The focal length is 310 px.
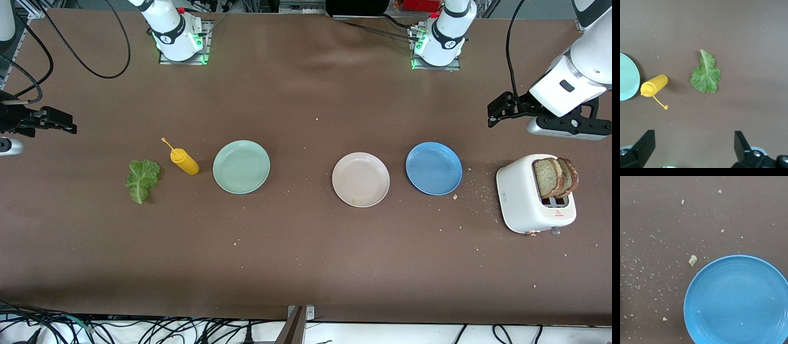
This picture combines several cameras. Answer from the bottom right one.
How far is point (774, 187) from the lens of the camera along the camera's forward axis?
1.807 ft

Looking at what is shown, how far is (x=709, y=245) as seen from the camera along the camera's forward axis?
568mm

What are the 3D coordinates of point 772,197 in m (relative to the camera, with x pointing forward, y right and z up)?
(0.552, 0.123, 0.110)

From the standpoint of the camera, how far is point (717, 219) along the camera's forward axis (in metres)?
0.564

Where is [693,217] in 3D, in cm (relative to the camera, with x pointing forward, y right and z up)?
(56.8, -1.8, 7.5)

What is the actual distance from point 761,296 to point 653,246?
215 millimetres

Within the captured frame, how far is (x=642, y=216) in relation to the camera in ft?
1.891

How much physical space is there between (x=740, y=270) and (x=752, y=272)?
0.022 metres

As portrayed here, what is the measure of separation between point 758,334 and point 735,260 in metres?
0.143

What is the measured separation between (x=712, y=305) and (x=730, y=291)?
0.042 metres

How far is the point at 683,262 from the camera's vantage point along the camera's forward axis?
574mm

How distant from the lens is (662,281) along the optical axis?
1.902ft

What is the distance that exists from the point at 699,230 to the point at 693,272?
0.077 meters

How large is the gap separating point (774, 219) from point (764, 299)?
5.73 inches

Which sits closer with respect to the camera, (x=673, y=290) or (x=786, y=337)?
(x=786, y=337)

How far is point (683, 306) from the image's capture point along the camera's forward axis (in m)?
0.579

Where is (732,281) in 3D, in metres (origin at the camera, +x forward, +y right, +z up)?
(0.559, 0.052, -0.039)

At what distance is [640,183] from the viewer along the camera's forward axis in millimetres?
573

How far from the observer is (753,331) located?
22.17 inches
